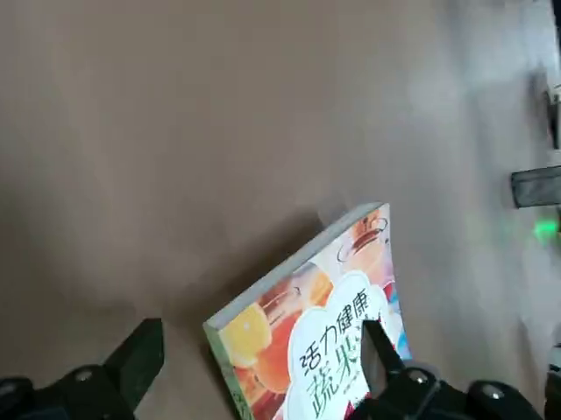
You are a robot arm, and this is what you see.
[request] How far is the colourful book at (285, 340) beyond where the jaws currently end, along the gripper axis?
1) 6.6 inches
2) 3.5 inches
3) 1.8 inches
[reply] 3
[request] Is it an upward or downward move in the gripper's image to point at the colourful book?
1) down
2) up
[reply] 1
[request] What lateral offset separates the colourful book from the gripper's fingertips in inches?
[reply] right 0.4 inches
